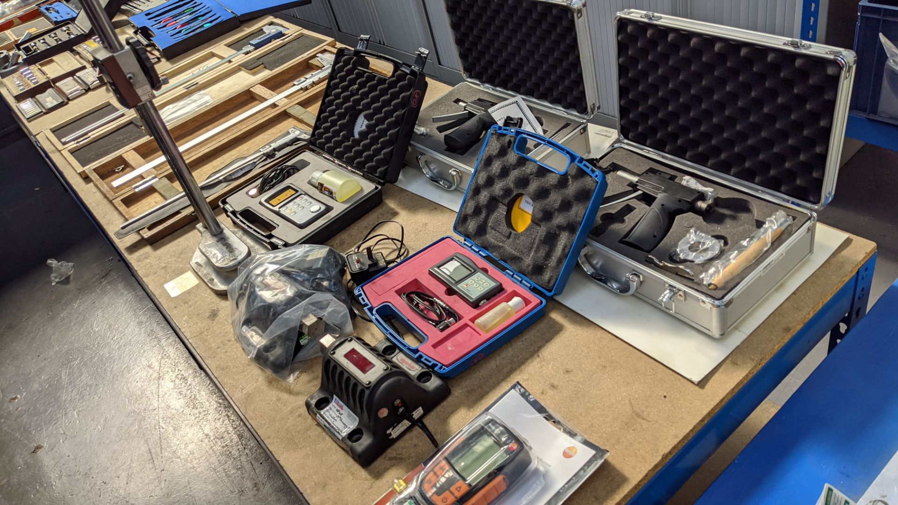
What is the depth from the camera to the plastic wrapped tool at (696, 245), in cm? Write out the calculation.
Edge pixels: (680, 240), (717, 256)
True size across the view ≈ 7.7 cm
Size in pixels = √((717 − 680)² + (256 − 240)²) = 40 px
Focal length ≈ 660 px
Depth = focal length × true size ÷ size in pixels = 660 × 7.7 ÷ 40 = 127.0 cm
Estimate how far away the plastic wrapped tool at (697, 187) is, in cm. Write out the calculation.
Edge pixels: (683, 176), (714, 200)
True size across the view ≈ 8.1 cm
Size in pixels = √((714 − 683)² + (200 − 176)²) = 39 px
Depth = focal length × true size ÷ size in pixels = 660 × 8.1 ÷ 39 = 137.1 cm
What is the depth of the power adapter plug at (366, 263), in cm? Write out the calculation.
Edge pixels: (348, 271), (383, 254)
True size across the view ≈ 8.5 cm
Size in pixels = √((383 − 348)² + (271 − 254)²) = 39 px
Depth = focal length × true size ÷ size in pixels = 660 × 8.5 ÷ 39 = 143.8 cm
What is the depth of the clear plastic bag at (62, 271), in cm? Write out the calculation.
Edge pixels: (46, 265), (74, 265)
True size across the view ≈ 12.9 cm
Size in pixels = 74 − 46 = 28 px
Depth = focal length × true size ÷ size in pixels = 660 × 12.9 ÷ 28 = 304.1 cm
